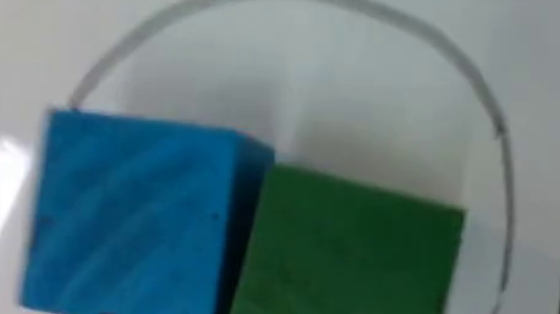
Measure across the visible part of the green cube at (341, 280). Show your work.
Actual span ≈ 4.7 cm
Endpoints: (246, 258), (444, 304)
Apparent span = √((444 - 246)² + (304 - 258)²) = 203 px
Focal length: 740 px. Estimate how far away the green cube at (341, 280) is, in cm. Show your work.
Distance = focal length × actual span / apparent span = 740 × 4.7 / 203 = 17.1 cm
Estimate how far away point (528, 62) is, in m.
0.222
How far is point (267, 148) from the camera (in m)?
0.217
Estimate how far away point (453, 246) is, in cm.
17.0
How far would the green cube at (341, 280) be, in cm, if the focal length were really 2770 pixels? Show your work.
Distance = focal length × actual span / apparent span = 2770 × 4.7 / 203 = 64.1 cm
